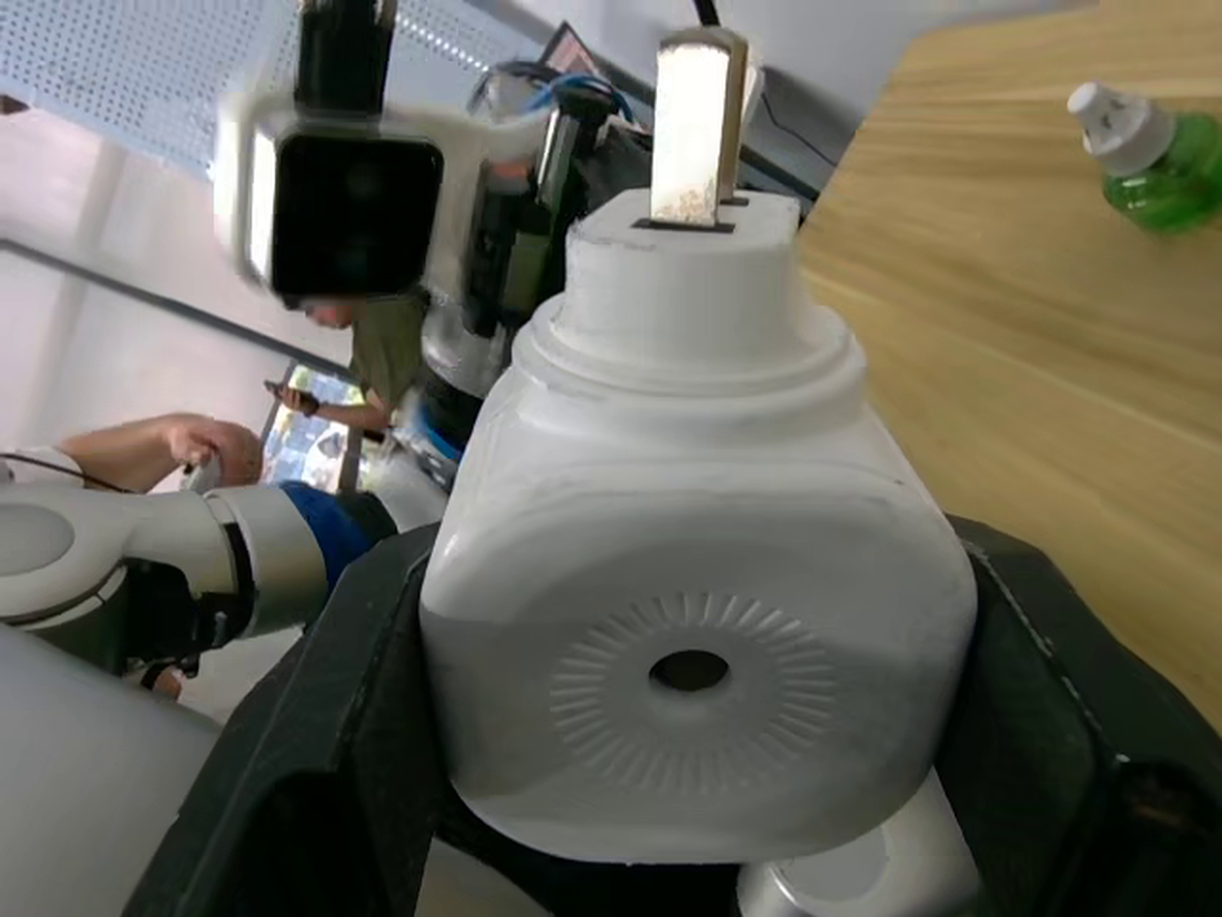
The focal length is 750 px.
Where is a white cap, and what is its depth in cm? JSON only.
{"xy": [1131, 132], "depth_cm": 30.8}
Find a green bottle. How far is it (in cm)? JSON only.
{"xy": [1159, 157], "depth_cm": 31.4}
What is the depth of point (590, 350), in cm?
7.4
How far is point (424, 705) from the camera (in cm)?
7.9
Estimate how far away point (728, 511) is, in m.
0.067
